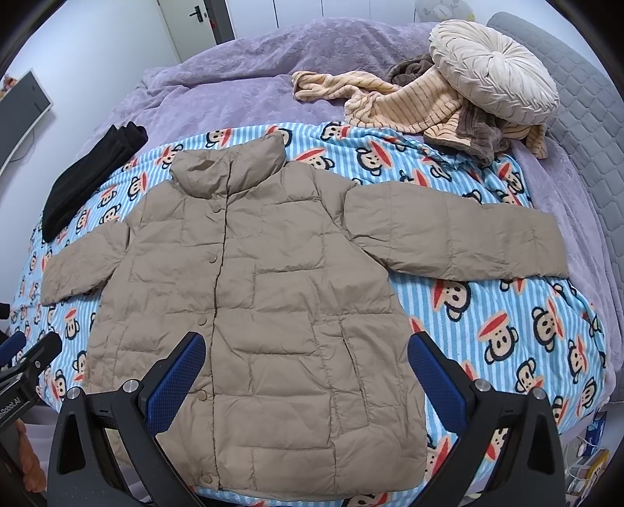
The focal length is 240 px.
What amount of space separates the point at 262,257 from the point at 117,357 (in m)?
0.301

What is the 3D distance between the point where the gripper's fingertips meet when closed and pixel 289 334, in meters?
0.176

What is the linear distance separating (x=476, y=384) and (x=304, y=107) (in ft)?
2.294

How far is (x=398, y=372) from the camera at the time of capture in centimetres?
27.3

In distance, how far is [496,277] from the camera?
11.62 inches

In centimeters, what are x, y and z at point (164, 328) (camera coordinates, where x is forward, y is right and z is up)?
(29.9, -20.5, -8.9)

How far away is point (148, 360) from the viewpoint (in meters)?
0.280

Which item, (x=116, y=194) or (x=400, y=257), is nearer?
(x=400, y=257)

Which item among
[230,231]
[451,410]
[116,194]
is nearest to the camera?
[451,410]

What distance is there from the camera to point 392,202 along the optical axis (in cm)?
36.2

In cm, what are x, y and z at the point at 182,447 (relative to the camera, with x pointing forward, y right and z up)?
(22.0, -16.3, -23.7)

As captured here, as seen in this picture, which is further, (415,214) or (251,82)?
(251,82)

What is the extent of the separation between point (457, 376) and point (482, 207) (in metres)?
0.424

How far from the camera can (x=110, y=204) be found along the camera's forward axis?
463mm

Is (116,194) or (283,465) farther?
(116,194)

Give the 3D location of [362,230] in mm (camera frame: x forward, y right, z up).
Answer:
(349, 83, 54)

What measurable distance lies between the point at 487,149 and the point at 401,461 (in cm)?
54.9

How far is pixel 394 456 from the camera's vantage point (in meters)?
0.214

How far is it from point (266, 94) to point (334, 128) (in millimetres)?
293

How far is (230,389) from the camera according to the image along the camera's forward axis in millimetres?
270

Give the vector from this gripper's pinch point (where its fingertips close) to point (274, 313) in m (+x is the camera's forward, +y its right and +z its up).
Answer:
(0.181, -0.042, -0.024)

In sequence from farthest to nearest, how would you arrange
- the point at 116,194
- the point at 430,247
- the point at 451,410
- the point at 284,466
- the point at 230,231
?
the point at 116,194
the point at 230,231
the point at 430,247
the point at 284,466
the point at 451,410

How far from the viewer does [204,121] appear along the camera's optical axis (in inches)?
22.02

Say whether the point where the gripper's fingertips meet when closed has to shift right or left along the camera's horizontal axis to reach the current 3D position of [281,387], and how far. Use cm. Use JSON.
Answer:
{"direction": "left", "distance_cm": 3.1}

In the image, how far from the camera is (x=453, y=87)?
1.186 ft

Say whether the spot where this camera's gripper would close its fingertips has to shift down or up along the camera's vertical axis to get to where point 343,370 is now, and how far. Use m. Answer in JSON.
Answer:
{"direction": "down", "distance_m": 0.091}

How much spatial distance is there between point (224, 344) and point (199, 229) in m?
0.208
